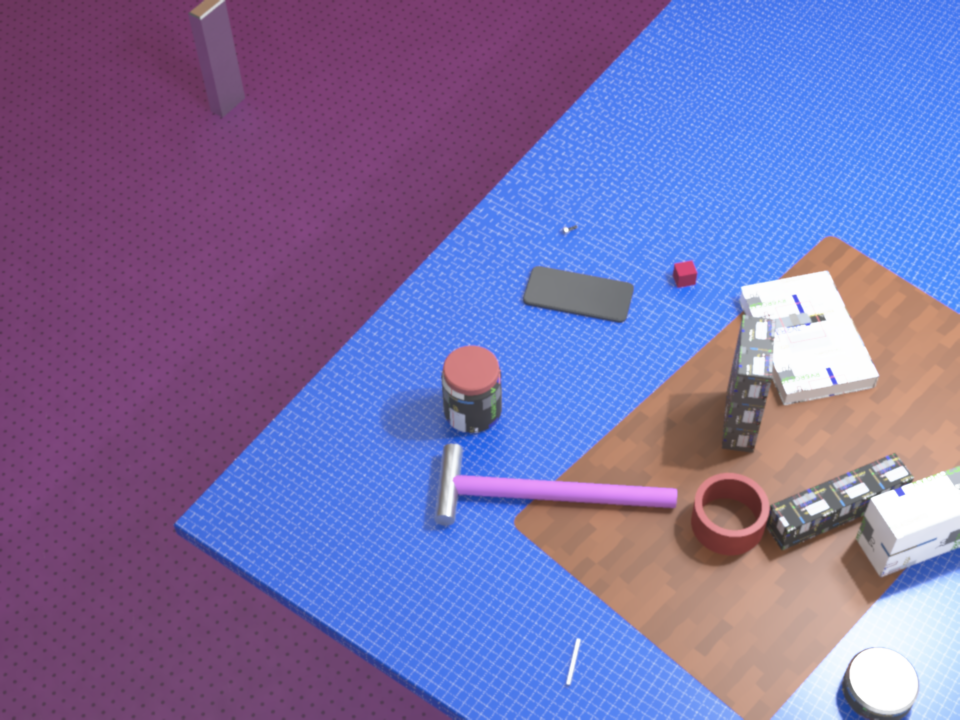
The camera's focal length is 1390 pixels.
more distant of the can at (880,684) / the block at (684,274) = the block
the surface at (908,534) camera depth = 1.68 m
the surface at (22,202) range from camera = 3.45 m
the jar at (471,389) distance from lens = 1.82 m
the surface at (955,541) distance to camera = 1.76 m
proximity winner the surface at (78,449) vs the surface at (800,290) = the surface at (800,290)
